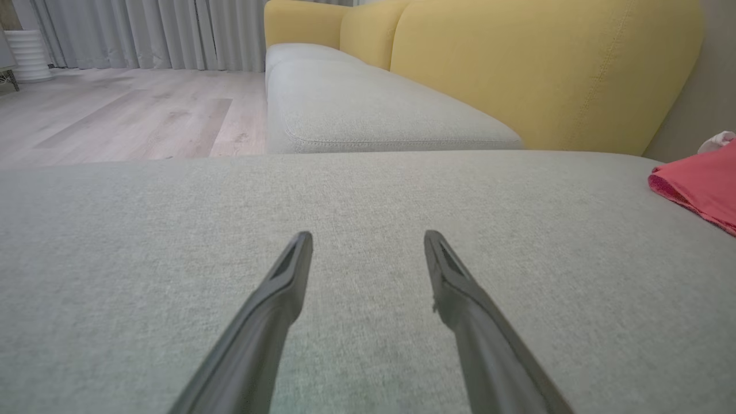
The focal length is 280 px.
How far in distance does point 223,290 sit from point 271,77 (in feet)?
4.047

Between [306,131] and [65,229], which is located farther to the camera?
[306,131]

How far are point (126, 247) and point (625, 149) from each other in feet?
2.999

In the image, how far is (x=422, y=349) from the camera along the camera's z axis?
0.127 metres

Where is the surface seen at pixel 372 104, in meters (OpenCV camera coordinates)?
(0.011, -0.247, 0.605)

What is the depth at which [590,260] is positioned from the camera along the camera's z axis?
0.188m

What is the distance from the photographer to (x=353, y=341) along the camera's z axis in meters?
0.128

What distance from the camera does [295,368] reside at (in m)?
0.116

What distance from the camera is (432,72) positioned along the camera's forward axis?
106.7 centimetres

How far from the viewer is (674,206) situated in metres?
0.278

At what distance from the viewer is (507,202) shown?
0.242m

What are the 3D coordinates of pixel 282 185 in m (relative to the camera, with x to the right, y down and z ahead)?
(-0.074, -0.029, 0.243)

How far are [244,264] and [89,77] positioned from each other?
3.356m

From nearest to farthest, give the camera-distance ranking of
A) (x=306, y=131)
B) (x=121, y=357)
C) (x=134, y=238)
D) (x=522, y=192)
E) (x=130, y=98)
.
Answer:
(x=121, y=357), (x=134, y=238), (x=522, y=192), (x=306, y=131), (x=130, y=98)

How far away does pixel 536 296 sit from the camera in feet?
0.519

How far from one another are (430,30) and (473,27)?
0.280 metres

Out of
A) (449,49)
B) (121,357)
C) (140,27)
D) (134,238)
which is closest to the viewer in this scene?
(121,357)

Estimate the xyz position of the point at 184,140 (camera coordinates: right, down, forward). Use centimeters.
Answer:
(-85.2, -36.6, 128.5)

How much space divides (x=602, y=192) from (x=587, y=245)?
0.425ft

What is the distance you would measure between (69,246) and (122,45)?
12.159 ft

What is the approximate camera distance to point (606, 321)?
148 millimetres

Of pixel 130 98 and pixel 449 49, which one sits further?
pixel 130 98

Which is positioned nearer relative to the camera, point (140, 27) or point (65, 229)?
point (65, 229)
